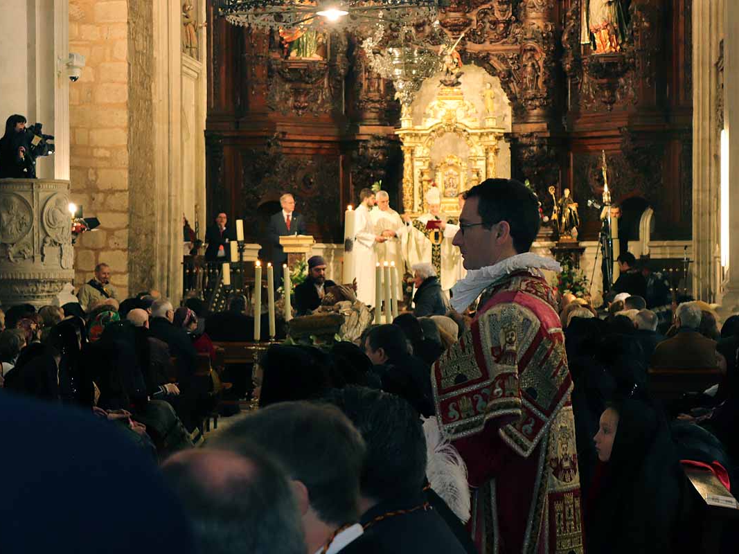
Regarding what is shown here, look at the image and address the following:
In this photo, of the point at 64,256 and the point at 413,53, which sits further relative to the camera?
the point at 413,53

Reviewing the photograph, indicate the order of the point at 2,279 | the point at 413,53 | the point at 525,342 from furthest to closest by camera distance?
the point at 413,53 > the point at 2,279 > the point at 525,342

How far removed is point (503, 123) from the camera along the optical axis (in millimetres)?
27584

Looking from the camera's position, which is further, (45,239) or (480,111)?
(480,111)

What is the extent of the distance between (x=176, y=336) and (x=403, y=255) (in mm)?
12594

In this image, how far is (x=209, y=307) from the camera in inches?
762

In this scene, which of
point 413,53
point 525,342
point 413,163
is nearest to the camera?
point 525,342

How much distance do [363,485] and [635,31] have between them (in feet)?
82.6

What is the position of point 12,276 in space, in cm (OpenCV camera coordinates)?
(-344, 0, 1344)

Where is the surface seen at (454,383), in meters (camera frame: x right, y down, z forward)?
(0.22, 0.27, 3.59)

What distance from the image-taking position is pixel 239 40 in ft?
89.0

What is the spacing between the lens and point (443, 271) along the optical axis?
941 inches

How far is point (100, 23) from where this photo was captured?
63.3ft

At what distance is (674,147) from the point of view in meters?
26.4

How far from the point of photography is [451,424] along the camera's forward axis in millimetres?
3507

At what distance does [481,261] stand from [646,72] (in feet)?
77.3

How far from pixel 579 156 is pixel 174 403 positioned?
64.4 ft

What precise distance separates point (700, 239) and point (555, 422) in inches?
804

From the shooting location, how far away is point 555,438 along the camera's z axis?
3614 mm

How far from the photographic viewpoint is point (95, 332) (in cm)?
1000

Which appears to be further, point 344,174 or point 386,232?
point 344,174

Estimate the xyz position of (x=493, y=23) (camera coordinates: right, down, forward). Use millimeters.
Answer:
(2443, -4989, 27644)

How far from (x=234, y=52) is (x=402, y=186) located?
4.16 metres
